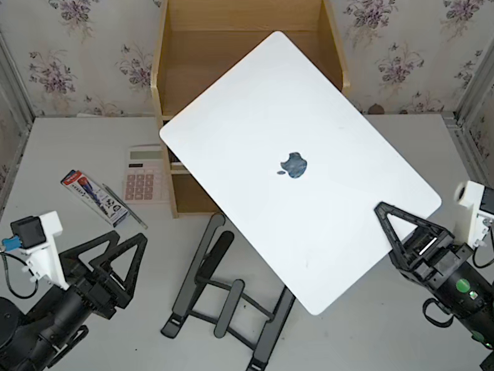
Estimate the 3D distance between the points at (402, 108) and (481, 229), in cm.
77.1
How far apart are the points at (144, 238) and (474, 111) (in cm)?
104.3
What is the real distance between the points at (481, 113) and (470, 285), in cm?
86.6
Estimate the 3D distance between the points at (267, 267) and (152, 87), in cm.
34.7
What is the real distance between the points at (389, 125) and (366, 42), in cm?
25.0
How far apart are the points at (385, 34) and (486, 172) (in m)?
0.44
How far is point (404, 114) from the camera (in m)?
1.25
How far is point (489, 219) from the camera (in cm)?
54.1
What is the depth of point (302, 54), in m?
0.60
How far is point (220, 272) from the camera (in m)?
0.95
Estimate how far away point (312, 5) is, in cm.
88.9
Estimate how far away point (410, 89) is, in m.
1.22
